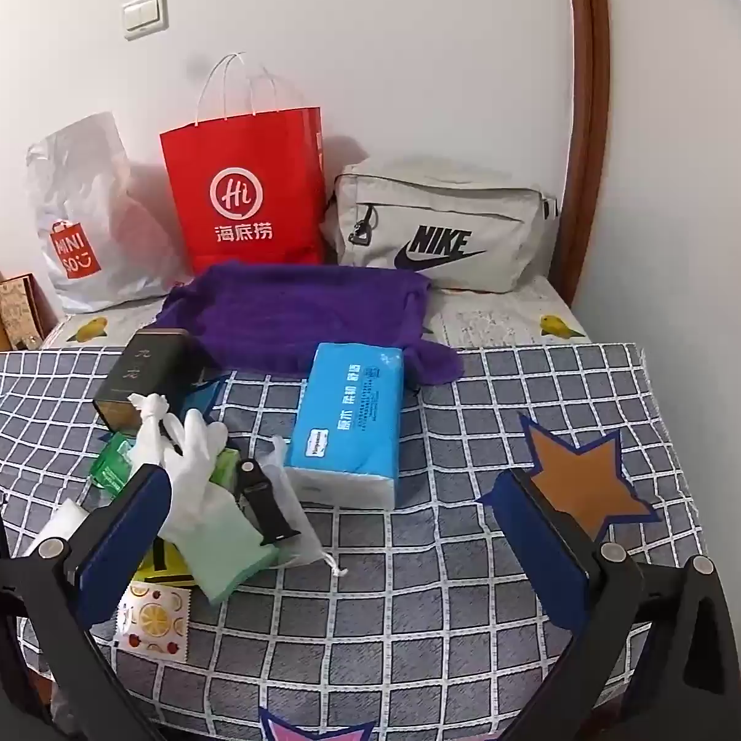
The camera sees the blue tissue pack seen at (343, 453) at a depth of 11.3 inches.
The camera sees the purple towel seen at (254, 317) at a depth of 20.7 inches.
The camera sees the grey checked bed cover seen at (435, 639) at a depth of 8.1 inches.
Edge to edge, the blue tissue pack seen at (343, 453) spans 3.4 inches.
